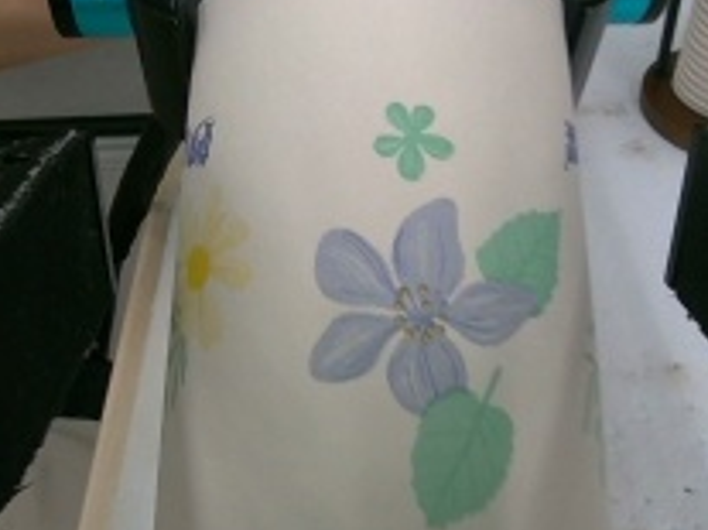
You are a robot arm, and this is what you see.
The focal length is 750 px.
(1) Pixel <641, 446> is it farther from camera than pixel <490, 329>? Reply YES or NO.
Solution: YES.
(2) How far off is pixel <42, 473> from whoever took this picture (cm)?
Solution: It's roughly 44.3 centimeters from the lens.
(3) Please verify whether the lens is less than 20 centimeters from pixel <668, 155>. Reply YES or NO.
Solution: NO.
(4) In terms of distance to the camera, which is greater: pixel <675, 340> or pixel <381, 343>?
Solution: Pixel <675, 340> lies farther out.
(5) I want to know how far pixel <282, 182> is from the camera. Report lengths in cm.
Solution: That's 7.4 centimeters.
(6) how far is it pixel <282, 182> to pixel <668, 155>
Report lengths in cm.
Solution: Looks like 35.2 centimeters.
